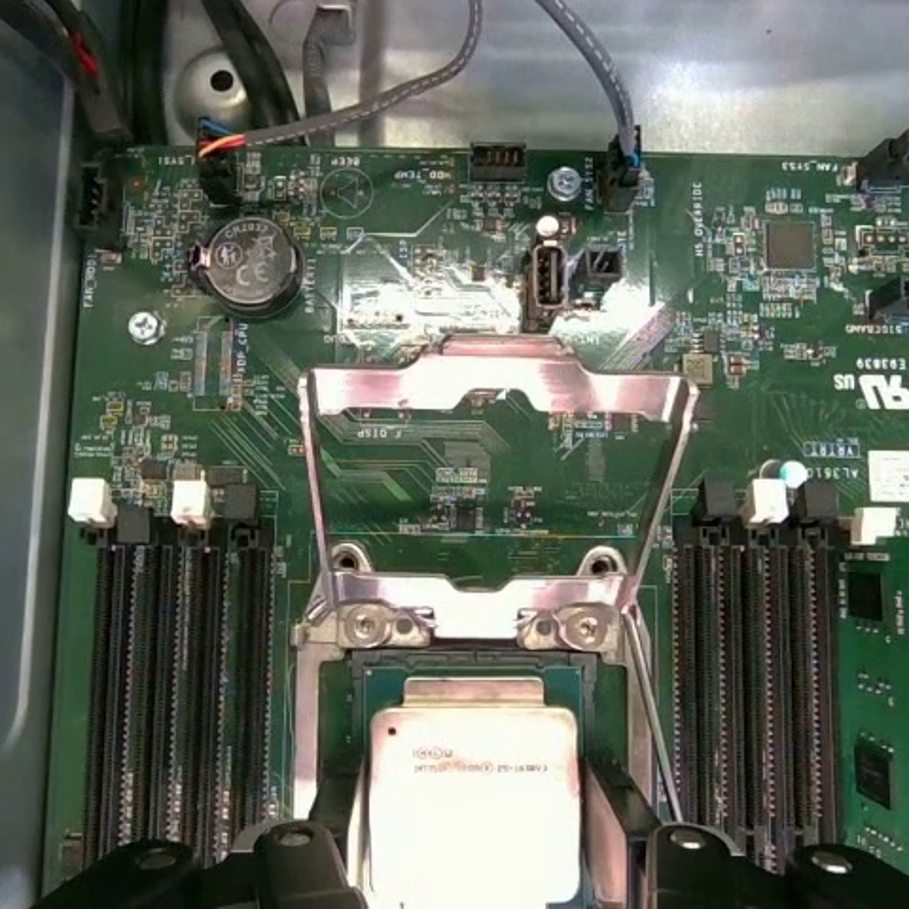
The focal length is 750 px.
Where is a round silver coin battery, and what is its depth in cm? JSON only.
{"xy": [250, 262], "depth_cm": 16.5}
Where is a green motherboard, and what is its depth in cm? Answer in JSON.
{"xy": [449, 228], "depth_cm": 17.1}
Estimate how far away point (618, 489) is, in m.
0.165
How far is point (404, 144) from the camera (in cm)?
18.7
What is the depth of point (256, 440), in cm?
16.6
